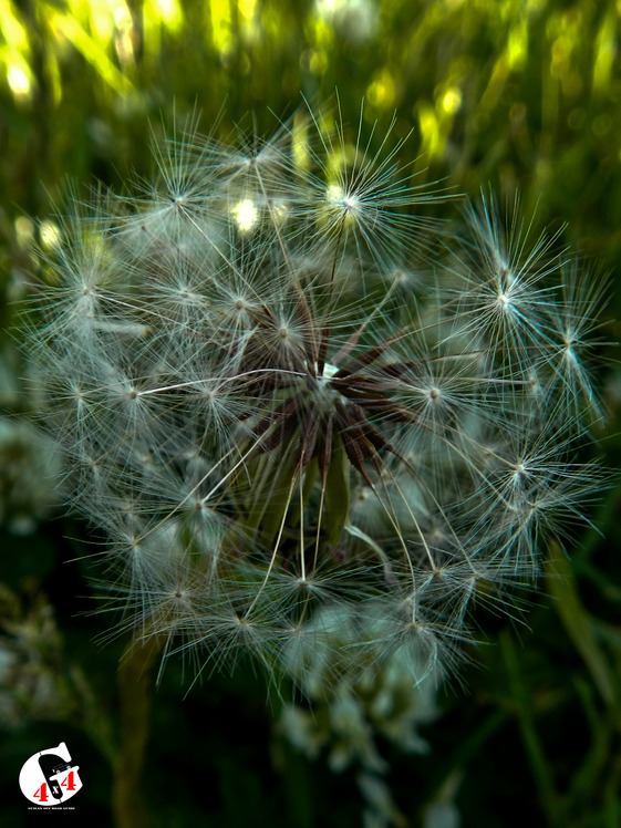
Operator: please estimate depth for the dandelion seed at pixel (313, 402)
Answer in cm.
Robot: 7.8 cm
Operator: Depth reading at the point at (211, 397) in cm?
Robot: 8.0 cm
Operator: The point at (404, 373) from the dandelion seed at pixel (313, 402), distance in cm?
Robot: 0.7 cm
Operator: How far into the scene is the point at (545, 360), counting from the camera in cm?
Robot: 8.5 cm
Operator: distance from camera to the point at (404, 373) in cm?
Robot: 8.0 cm
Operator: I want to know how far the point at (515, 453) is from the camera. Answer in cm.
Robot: 8.4 cm
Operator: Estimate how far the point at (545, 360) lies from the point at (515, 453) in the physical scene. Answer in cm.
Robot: 0.7 cm
